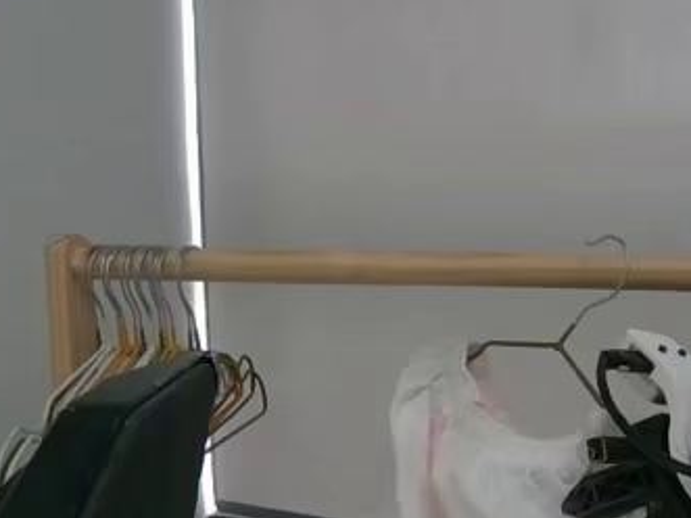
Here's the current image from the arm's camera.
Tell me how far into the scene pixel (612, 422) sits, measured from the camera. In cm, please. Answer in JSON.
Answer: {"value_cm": 49.7}
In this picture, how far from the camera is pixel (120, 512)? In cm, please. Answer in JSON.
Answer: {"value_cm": 7.2}
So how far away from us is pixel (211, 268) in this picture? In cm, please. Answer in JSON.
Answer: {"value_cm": 67.1}
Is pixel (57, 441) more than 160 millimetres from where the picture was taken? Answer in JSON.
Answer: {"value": false}
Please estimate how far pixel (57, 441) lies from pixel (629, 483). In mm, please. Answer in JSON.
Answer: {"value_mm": 463}
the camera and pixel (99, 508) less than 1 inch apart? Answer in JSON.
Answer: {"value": false}
